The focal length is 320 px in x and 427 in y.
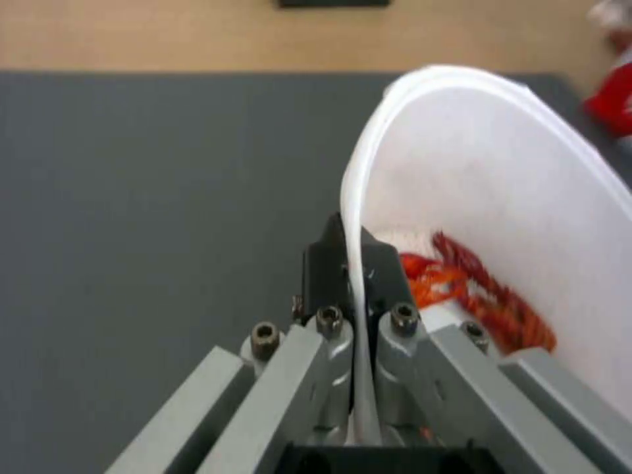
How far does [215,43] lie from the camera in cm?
40.6

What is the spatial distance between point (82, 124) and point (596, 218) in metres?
0.405

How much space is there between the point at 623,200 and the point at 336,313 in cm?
18.9

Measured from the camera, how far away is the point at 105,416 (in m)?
0.188

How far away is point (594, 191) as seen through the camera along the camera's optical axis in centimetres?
18.5

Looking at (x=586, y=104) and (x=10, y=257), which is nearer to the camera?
(x=10, y=257)

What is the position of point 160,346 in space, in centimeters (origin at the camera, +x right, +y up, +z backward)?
(-10.4, -5.5, -21.3)

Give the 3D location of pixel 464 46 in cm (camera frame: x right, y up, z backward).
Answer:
(25.0, 24.2, -53.1)

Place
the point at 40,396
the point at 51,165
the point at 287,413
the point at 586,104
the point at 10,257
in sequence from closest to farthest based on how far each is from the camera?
the point at 287,413, the point at 40,396, the point at 10,257, the point at 51,165, the point at 586,104

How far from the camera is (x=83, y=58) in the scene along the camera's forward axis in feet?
1.133

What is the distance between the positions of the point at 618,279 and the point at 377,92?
29.4 cm

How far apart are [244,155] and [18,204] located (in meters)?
0.179

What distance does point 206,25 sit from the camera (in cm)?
42.3

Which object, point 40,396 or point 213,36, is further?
point 213,36

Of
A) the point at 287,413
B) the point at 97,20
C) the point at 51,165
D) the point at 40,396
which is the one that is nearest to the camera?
the point at 287,413

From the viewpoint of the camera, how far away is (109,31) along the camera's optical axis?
1.243ft

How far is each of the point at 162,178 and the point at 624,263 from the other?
334 mm

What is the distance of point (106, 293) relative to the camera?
22.2cm

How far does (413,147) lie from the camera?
0.192 metres

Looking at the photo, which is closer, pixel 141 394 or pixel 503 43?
pixel 141 394

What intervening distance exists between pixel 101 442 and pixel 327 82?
13.88 inches

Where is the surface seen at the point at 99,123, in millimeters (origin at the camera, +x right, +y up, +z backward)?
(-205, 82, -299)

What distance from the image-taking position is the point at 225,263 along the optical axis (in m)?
0.253
